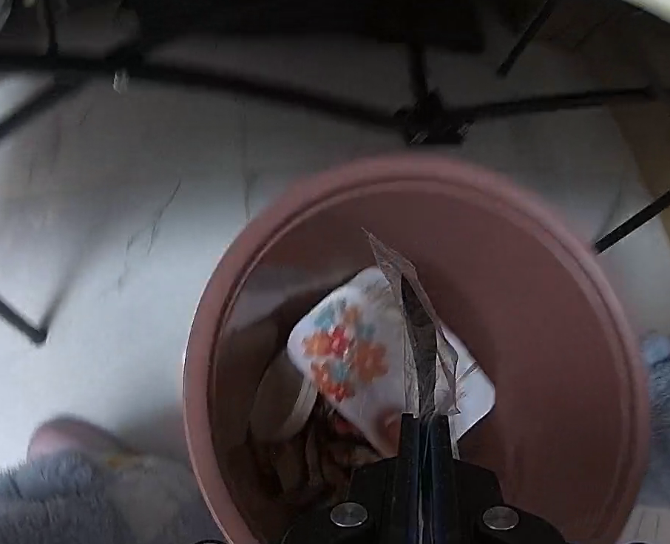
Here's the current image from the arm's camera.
farther of point column 336, row 407 and point column 276, row 174: Point column 276, row 174.
closest to lens, point column 549, row 177 or point column 369, row 206: Point column 369, row 206.
point column 603, row 55 range from camera: 83.6 cm.
estimated 3D distance, point column 276, row 174 to point column 603, row 55: 80.5 cm.
point column 339, row 366 distance from lens: 35.7 cm.
point column 302, row 429 depth from viewpoint: 35.4 cm.
